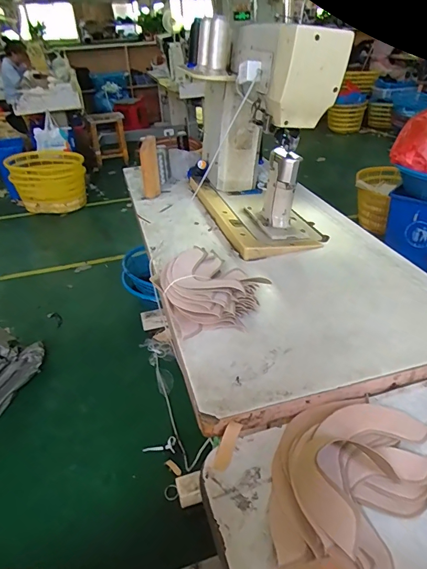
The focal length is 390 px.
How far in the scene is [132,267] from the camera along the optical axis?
2092 mm

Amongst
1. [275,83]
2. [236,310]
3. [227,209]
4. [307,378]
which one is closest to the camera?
[307,378]

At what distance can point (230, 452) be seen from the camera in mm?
524

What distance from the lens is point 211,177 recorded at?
1201 millimetres

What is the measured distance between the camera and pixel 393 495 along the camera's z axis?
45.5 centimetres

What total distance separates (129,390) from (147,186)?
31.60 inches

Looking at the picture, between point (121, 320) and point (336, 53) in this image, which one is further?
point (121, 320)

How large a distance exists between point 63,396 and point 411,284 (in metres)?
1.32

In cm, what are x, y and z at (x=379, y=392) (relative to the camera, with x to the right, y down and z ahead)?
(25.0, 16.2, 59.0)

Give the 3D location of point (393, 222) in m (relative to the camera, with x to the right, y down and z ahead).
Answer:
(0.937, -0.324, 2.043)

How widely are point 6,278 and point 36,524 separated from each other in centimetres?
168.6

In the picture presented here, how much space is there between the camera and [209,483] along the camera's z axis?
1.608 ft

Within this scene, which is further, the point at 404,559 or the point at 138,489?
the point at 138,489

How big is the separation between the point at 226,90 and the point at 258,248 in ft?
1.55

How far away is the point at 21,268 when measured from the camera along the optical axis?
266.4cm

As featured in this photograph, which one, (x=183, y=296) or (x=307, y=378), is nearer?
(x=307, y=378)

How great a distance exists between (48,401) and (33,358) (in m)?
0.26

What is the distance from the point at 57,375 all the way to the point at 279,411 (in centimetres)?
129.1

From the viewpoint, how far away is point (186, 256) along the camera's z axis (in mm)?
768

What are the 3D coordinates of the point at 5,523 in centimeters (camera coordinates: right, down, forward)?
(-67.8, 77.9, 127.7)

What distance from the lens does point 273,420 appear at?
1.826 feet

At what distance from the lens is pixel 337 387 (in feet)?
1.87

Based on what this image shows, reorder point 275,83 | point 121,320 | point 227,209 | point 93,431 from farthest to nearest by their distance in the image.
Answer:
point 121,320
point 93,431
point 227,209
point 275,83
